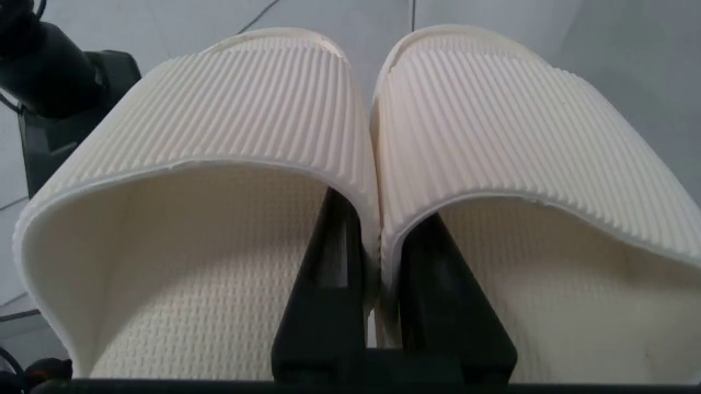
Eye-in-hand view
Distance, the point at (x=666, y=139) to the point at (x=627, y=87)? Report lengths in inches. 2.6 inches
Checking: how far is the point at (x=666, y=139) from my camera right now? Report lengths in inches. 12.3 inches
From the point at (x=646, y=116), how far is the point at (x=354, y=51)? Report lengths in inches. 27.1 inches
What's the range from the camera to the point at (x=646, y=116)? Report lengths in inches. 12.8 inches
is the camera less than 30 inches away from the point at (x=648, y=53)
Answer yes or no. yes
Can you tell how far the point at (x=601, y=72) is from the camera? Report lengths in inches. 14.1 inches
